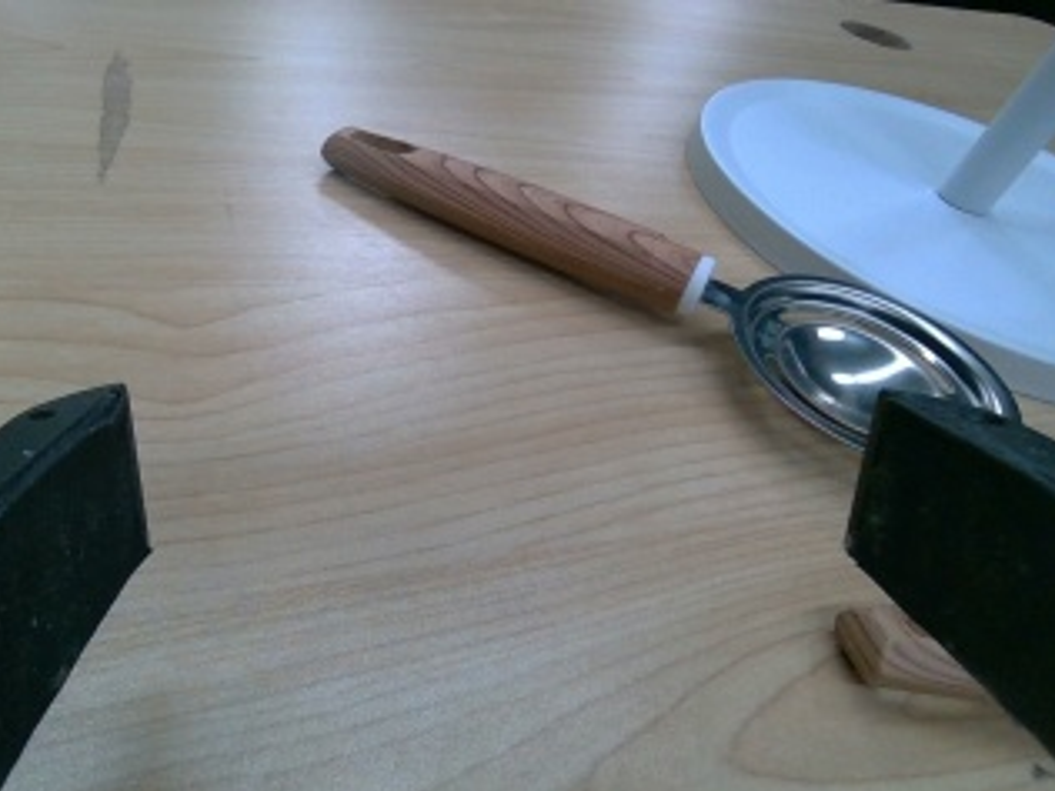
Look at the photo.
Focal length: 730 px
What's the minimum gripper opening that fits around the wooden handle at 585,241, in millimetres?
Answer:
18
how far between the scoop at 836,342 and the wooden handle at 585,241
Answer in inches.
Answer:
2.8
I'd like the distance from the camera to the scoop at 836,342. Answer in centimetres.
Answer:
19.2
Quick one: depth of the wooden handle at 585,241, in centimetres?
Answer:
20.0
